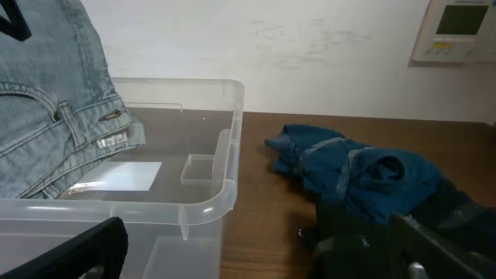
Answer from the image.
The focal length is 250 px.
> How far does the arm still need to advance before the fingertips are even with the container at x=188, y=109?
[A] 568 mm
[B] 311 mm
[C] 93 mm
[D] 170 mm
B
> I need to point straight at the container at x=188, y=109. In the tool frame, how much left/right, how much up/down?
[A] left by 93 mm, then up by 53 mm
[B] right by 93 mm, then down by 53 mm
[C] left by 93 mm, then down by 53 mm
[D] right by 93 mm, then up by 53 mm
C
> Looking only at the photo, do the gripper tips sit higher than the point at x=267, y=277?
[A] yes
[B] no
A
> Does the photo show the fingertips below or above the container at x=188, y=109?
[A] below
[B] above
A
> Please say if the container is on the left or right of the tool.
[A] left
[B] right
A
